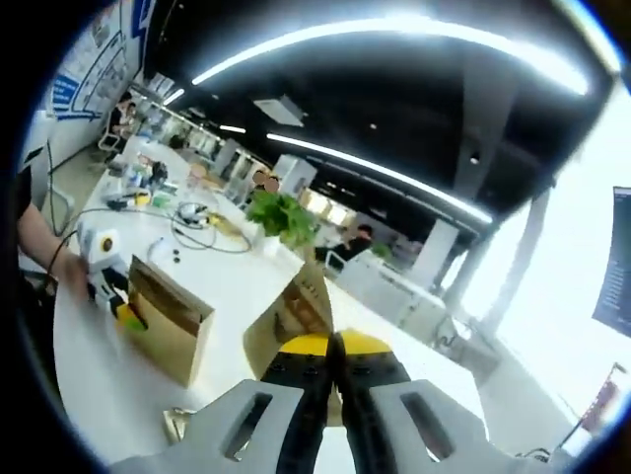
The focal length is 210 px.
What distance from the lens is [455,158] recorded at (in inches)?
104.01

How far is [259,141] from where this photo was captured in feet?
15.43

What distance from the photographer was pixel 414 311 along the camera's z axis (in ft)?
8.78

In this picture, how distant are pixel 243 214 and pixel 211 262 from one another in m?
0.94

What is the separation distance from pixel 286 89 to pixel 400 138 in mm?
2112

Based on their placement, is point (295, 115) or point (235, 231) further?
point (295, 115)

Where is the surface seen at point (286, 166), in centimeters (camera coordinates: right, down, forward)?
(-114.3, -177.8, 495.4)

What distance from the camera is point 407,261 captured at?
16.355 ft

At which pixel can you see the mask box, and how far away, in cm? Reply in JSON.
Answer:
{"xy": [170, 326], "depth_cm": 17.4}

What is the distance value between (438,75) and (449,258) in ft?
14.46

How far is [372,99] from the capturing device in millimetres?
2409

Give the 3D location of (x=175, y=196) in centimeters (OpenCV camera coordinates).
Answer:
(-88.2, -23.4, 92.5)

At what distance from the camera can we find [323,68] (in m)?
2.15

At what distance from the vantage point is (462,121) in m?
1.90

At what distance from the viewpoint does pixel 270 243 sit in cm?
99.7

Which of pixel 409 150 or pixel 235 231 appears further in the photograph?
pixel 409 150

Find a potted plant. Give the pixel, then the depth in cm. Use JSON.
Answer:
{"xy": [281, 217], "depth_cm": 91.2}

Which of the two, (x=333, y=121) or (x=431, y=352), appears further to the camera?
(x=333, y=121)

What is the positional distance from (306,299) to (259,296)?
0.54 m
